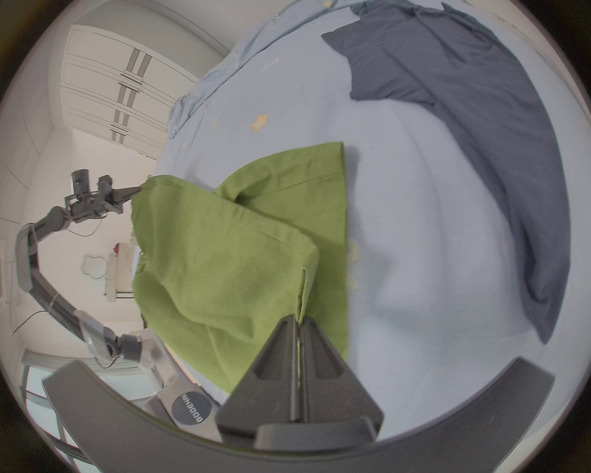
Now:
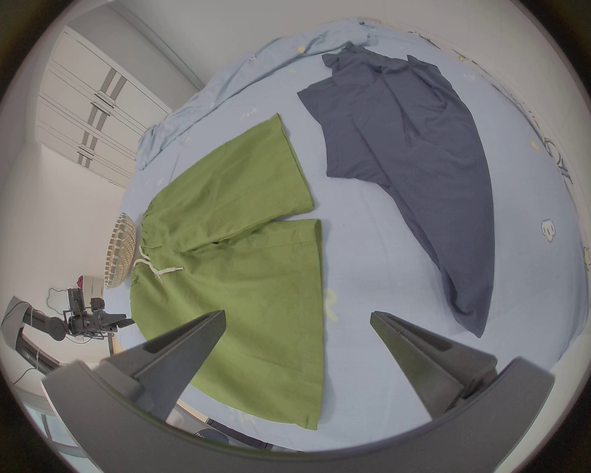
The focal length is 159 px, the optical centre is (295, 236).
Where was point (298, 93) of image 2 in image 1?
[322, 35]
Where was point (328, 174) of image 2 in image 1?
[352, 95]
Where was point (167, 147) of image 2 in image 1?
[196, 113]
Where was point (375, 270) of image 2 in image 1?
[417, 212]
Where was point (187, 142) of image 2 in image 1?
[212, 103]
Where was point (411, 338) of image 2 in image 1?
on the gripper
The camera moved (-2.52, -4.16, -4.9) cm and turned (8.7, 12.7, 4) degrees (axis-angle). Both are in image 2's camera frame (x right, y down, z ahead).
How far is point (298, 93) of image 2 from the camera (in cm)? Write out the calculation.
Same point in image 1: (322, 35)
Lens distortion: too large to triangulate
Depth by eye ≈ 28.9 cm
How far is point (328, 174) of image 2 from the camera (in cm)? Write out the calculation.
Same point in image 1: (352, 95)
Lens distortion: too large to triangulate
Depth by eye ≈ 20.7 cm
